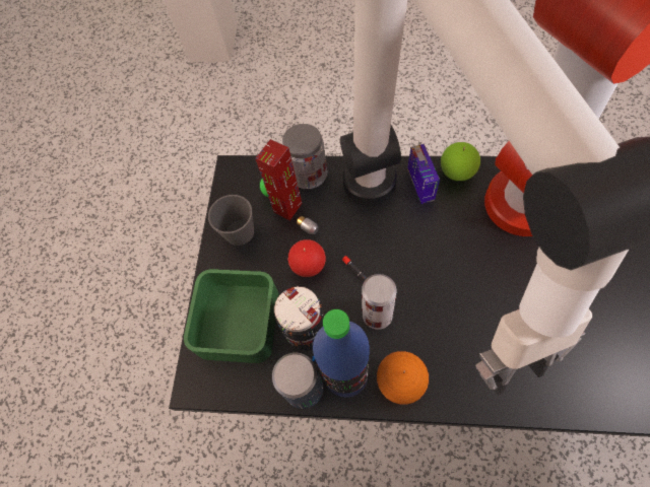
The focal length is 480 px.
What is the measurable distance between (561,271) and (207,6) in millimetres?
1930

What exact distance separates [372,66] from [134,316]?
1.359m

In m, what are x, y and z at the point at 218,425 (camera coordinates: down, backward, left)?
(0.566, -1.492, 0.329)

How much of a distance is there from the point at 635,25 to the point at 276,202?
611mm

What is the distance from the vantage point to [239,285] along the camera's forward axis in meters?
0.898

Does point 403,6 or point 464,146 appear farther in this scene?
point 464,146

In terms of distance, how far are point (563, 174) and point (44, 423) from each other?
171.6 centimetres

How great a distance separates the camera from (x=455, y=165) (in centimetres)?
91.4

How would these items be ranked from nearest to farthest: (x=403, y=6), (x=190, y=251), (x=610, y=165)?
(x=610, y=165) → (x=403, y=6) → (x=190, y=251)

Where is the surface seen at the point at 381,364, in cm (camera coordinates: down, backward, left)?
(19.3, -76.5, -9.0)

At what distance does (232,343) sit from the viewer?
2.793 ft

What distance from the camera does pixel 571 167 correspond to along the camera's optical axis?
356 millimetres

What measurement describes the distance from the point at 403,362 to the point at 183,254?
1.217m

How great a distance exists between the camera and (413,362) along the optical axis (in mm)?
746

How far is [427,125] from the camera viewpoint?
1.941m

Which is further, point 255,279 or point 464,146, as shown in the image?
point 464,146

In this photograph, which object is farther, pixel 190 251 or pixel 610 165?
pixel 190 251

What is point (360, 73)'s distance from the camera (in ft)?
2.167

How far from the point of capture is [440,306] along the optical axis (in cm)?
85.4

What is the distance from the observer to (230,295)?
0.892 meters

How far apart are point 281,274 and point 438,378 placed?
1.098 feet

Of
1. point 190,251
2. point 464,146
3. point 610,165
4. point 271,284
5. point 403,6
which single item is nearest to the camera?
point 610,165

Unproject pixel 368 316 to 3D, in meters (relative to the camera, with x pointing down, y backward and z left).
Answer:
(0.120, -0.793, -0.071)
